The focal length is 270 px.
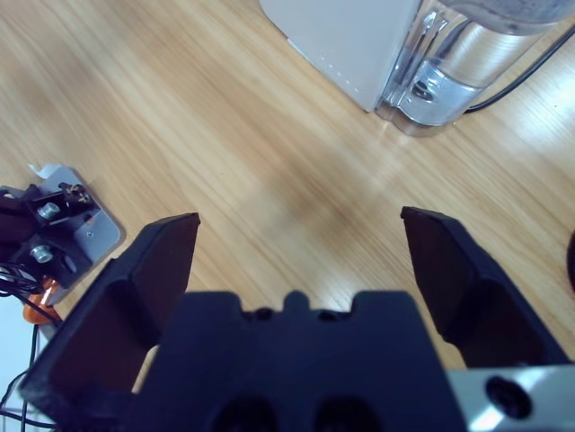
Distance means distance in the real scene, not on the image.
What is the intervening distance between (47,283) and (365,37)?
357 millimetres

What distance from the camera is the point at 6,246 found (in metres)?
0.219

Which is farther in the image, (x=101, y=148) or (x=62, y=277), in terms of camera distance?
(x=101, y=148)

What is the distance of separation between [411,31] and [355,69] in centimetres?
6.8

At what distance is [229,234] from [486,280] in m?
0.232

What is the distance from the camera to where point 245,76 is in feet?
0.965

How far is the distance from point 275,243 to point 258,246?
18mm

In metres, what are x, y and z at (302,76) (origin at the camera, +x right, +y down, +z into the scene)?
(0.008, -0.166, 0.291)

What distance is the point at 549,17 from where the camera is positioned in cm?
12.5

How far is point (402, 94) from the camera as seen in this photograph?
23.4 centimetres

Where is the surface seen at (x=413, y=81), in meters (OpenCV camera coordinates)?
(0.096, -0.119, 0.215)

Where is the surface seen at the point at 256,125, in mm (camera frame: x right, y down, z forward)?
(-41, -110, 286)

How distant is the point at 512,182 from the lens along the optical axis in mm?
264

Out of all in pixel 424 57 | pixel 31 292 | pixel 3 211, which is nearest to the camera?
pixel 424 57

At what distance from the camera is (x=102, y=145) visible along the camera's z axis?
29.2cm

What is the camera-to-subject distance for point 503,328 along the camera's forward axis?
2.80 inches

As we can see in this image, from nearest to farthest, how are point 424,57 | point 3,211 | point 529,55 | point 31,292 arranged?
point 424,57 → point 3,211 → point 31,292 → point 529,55

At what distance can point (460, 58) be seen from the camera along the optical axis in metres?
0.171

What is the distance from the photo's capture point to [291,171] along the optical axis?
0.910 ft

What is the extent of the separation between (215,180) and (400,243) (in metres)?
0.199

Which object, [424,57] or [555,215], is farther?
[555,215]

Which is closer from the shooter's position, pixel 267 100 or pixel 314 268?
pixel 314 268

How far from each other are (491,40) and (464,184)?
145mm
